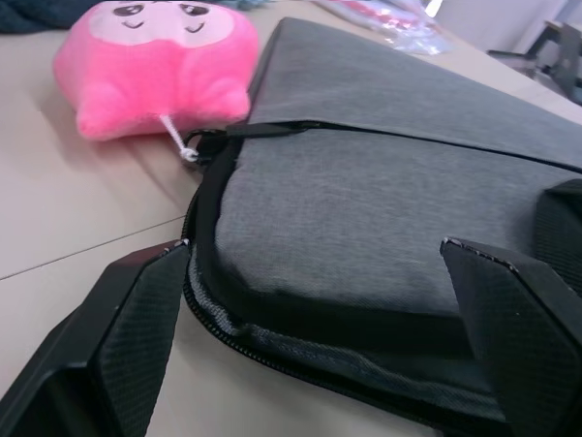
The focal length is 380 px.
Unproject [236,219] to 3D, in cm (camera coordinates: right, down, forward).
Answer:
(-1.9, 0.0, 13.1)

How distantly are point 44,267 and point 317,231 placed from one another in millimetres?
101

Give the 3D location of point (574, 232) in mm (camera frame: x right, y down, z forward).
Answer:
(99, 5, 133)

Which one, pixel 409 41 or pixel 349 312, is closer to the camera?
pixel 349 312

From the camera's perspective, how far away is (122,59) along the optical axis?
0.640 ft

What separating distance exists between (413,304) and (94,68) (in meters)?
0.19

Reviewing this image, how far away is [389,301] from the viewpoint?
0.11 metres

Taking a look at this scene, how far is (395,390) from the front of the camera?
0.12m

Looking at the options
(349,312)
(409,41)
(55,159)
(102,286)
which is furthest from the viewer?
(409,41)

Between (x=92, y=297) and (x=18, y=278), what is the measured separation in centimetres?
9.2

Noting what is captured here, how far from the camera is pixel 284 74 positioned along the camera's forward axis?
223 millimetres

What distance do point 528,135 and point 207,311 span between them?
0.580ft

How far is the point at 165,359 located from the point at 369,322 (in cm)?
6.1

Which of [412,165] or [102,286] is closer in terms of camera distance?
[102,286]

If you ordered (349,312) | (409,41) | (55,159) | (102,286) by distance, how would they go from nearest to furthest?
(102,286) → (349,312) → (55,159) → (409,41)

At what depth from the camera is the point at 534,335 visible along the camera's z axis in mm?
66

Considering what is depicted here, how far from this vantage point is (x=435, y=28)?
550mm

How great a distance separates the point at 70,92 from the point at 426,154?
182 mm

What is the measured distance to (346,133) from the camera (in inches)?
6.53

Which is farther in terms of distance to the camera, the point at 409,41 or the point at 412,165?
the point at 409,41

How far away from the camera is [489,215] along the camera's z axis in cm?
14.0

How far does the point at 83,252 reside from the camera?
146 millimetres

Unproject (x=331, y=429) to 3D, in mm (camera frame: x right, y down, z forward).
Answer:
(13, 67, 120)
